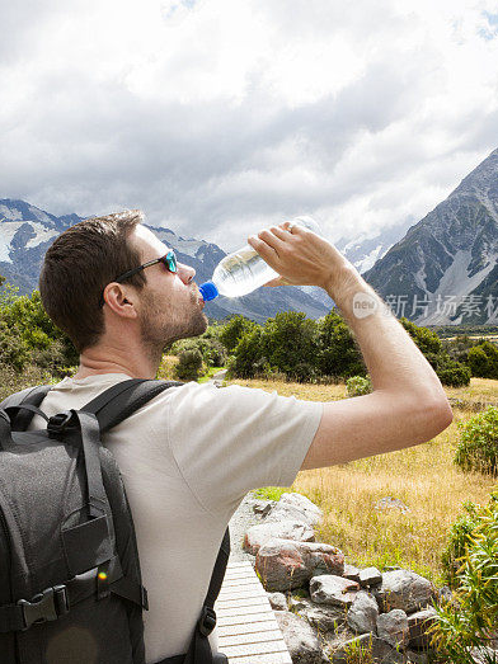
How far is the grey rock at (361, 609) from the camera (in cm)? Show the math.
Opposite edges: (361, 590), (361, 634)
Actual size ≈ 39.6 cm
Size in the image = 634 - 590 = 44 px
Focal length ≈ 580 px
Depth = focal length * actual size / size in the image = 580 * 39.6 / 44 = 522.0 cm
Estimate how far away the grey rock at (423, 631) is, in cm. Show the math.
Opposite edges: (422, 609), (422, 648)
Actual size ≈ 34.1 cm
Size in the image = 648 - 609 = 39 px
Depth = focal length * actual size / size in the image = 580 * 34.1 / 39 = 507.1 cm
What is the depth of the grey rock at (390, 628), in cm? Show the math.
Opposite edges: (395, 609), (395, 648)
Actual size ≈ 34.2 cm
Size in the image = 648 - 609 = 39 px
Depth = focal length * actual size / size in the image = 580 * 34.2 / 39 = 508.6 cm
